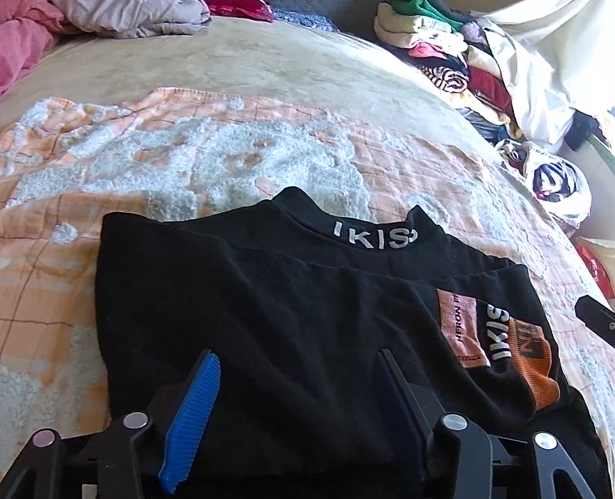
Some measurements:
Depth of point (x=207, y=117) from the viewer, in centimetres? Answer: 36.1 cm.
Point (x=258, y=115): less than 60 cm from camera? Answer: yes
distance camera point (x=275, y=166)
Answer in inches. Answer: Approximately 12.7 in.
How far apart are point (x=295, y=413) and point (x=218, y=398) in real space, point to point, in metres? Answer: Around 0.037 m, point to point.
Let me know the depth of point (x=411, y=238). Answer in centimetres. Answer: Estimated at 29.6 cm.
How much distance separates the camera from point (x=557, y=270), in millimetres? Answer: That's 388 mm.
